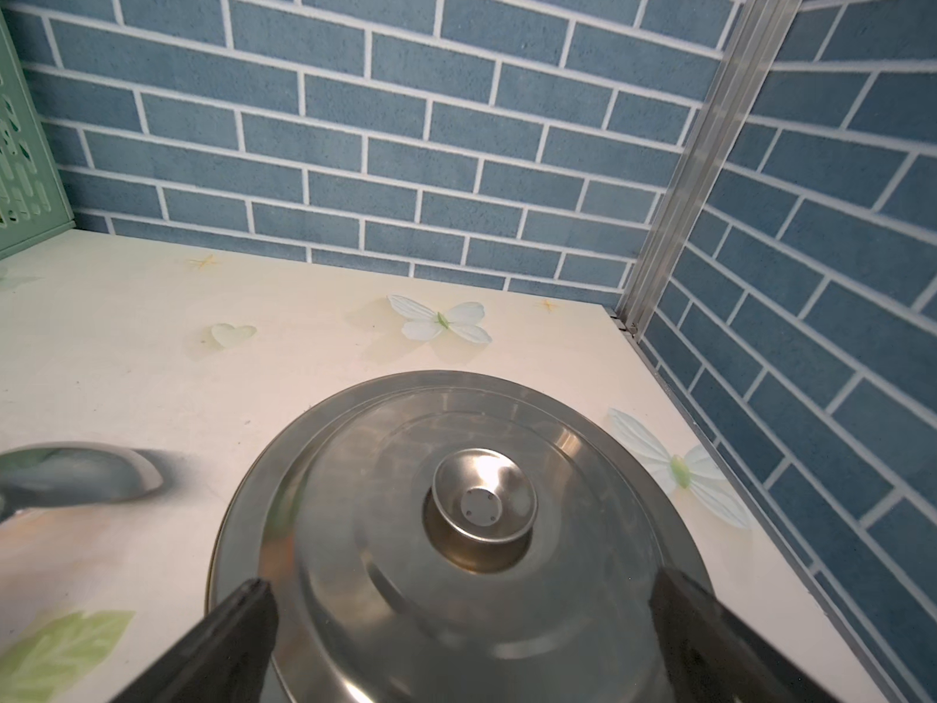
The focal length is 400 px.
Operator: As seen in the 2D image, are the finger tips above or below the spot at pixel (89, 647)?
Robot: above
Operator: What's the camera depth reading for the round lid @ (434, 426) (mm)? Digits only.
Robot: 265
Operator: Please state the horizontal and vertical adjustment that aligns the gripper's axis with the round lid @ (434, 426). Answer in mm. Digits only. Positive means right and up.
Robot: [-14, -65]
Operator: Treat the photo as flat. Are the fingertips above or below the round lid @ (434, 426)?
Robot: below
